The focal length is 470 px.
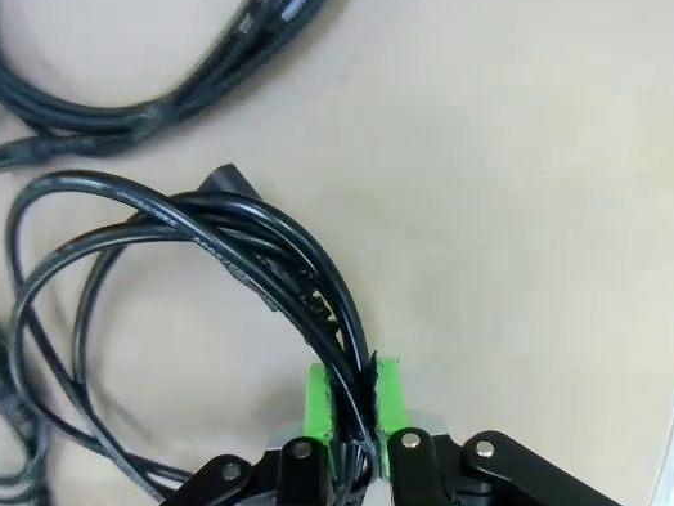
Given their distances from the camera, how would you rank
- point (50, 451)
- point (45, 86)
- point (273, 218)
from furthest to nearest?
point (50, 451) > point (45, 86) > point (273, 218)

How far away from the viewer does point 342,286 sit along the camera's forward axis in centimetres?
14.2

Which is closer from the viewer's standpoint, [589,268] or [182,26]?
[182,26]

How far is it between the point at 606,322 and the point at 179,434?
21.0 centimetres

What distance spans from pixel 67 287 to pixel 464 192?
6.82 inches

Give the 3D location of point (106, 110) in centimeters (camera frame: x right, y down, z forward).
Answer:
(-8.6, -5.3, 15.4)

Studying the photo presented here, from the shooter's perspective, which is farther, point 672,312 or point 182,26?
point 672,312

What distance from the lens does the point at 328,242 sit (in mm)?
177

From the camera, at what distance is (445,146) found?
0.542ft

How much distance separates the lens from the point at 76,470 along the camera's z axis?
0.220 metres

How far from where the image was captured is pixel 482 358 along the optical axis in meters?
0.193

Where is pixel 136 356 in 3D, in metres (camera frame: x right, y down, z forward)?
(-0.091, 0.045, 0.195)

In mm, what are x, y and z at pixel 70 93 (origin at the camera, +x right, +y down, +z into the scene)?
(-107, -64, 158)

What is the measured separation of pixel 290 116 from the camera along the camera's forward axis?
16.3 centimetres

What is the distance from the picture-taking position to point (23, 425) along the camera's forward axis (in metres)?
0.189

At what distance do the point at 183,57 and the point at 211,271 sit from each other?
0.273 feet

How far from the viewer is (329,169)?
169 mm

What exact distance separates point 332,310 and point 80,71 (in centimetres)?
13.5

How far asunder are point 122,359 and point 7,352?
0.064m

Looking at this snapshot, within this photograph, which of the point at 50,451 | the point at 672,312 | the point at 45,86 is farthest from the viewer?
the point at 50,451

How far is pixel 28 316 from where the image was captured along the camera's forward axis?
0.559ft

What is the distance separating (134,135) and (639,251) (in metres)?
0.212
